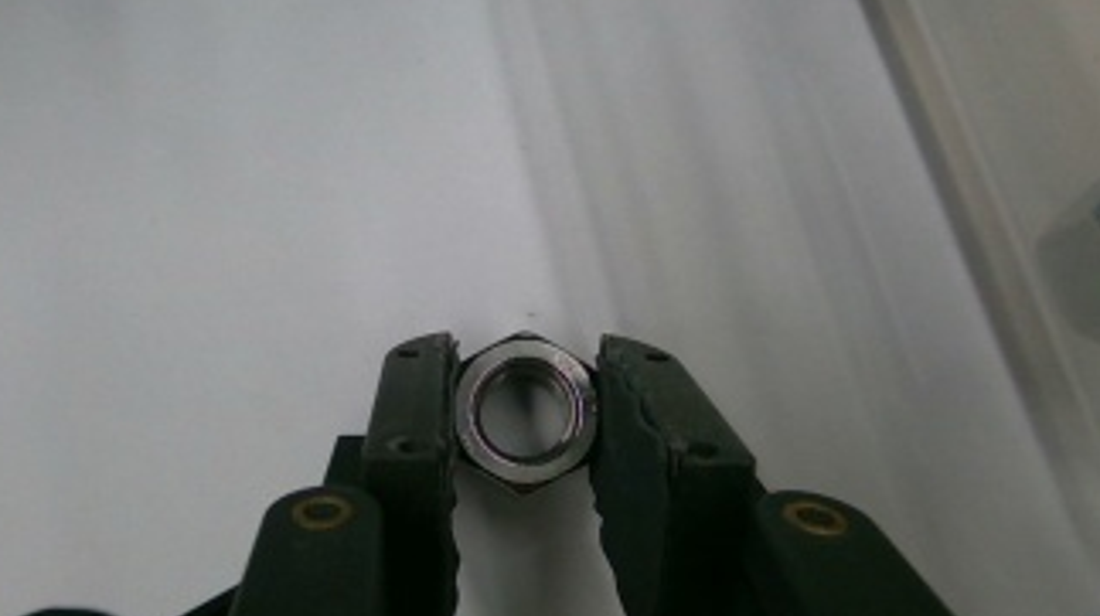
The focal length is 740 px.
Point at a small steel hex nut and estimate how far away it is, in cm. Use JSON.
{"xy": [526, 362], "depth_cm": 9.5}
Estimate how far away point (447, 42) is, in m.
0.138
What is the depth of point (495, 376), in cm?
9.5
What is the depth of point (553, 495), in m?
0.111
